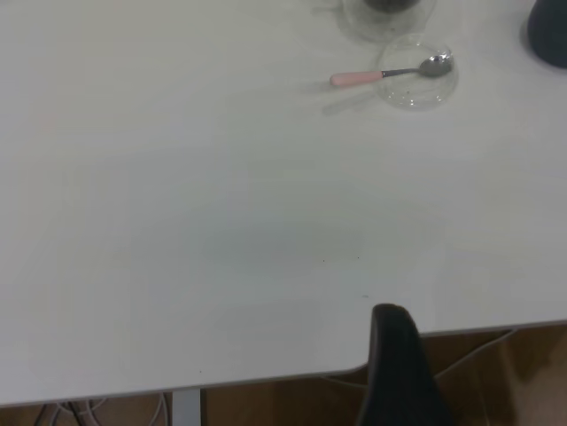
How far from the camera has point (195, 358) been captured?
46.0cm

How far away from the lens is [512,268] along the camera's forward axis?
49.1cm

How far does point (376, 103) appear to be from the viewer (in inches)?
22.25

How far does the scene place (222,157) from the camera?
54.1 centimetres

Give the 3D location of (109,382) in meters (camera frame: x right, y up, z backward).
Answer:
(-0.149, -0.135, -0.452)

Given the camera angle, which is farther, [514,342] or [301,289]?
[514,342]

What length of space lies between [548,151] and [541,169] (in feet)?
0.074

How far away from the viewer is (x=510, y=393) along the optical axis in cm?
139.0

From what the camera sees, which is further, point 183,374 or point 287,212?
point 287,212

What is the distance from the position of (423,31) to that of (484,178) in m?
0.186

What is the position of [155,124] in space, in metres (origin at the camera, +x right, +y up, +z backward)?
(-0.137, 0.097, -0.557)

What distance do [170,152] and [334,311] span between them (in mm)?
227

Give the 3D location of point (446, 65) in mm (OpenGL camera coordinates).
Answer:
(166, 163, -577)

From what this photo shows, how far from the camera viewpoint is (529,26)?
22.56 inches

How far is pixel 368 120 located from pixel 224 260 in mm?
208

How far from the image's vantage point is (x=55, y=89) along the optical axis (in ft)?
1.892

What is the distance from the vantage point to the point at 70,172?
535 mm

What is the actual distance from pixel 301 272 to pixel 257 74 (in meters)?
0.228

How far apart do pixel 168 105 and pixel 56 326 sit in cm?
24.3

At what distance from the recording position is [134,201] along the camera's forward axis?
0.521m

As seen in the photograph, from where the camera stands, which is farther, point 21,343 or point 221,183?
point 221,183

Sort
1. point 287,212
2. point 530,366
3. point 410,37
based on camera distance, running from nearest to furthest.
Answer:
point 287,212 < point 410,37 < point 530,366

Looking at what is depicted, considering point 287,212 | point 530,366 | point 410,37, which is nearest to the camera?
point 287,212
